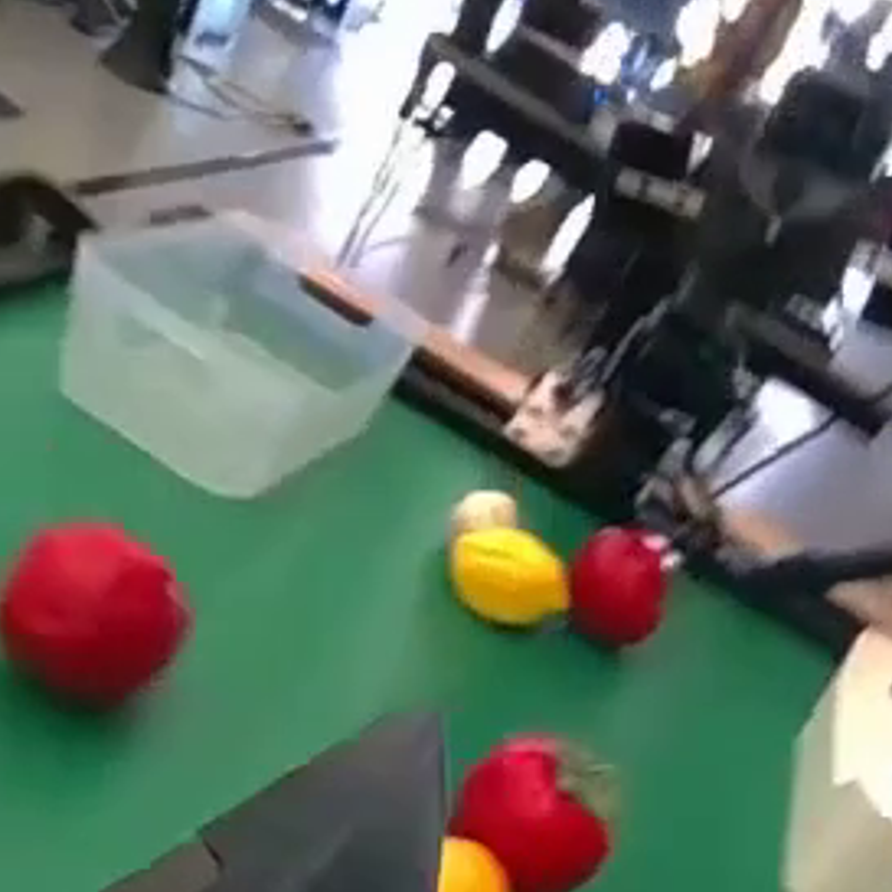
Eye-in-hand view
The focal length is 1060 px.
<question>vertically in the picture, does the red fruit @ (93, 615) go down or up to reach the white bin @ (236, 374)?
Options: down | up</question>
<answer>up</answer>
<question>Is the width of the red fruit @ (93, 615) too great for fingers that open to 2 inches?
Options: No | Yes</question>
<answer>Yes</answer>
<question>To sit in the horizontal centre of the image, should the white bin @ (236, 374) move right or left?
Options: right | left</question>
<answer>right</answer>
